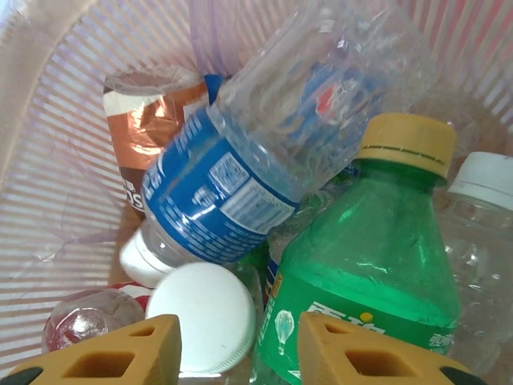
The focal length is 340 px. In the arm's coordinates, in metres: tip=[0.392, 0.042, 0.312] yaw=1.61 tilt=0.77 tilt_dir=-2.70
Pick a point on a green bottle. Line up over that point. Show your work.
Green bottle: pixel (366, 286)
Where the gripper would land: (267, 321)
Error right in the picture ≈ 0.033 m
Error up in the picture ≈ 0.012 m
Picture right, in the arm's axes = (cos(yaw), sin(yaw)) = (cos(1.61), sin(1.61)) = (-0.039, 0.999)
Picture up, in the arm's axes = (-sin(yaw), cos(yaw)) = (-0.999, -0.039)
Move = error right × picture right + error up × picture up = 0.033 × (-0.039, 0.999) + 0.012 × (-0.999, -0.039) = (-0.013, 0.032) m
New position = tip + move = (0.392, 0.042) + (-0.013, 0.032) = (0.379, 0.074) m
Distance to move = √((-0.013)² + 0.032²) = 0.035 m
Lined up before the move (within 0.02 m)? 0.035 ≥ 0.02, so no
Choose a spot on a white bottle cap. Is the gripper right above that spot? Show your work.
White bottle cap: pixel (203, 315)
Where the gripper would land: (267, 321)
Error right in the picture ≈ -0.024 m
Error up in the picture ≈ 0.002 m
Picture right, in the arm's axes = (cos(yaw), sin(yaw)) = (cos(1.61), sin(1.61)) = (-0.039, 0.999)
Picture up, in the arm's axes = (-sin(yaw), cos(yaw)) = (-0.999, -0.039)
Move = error right × picture right + error up × picture up = -0.024 × (-0.039, 0.999) + 0.002 × (-0.999, -0.039) = (-0.001, -0.024) m
New position = tip + move = (0.392, 0.042) + (-0.001, -0.024) = (0.391, 0.018) m
Distance to move = √((-0.001)² + (-0.024)²) = 0.024 m
Lined up (within 0.02 m)? 0.024 ≥ 0.02, so no
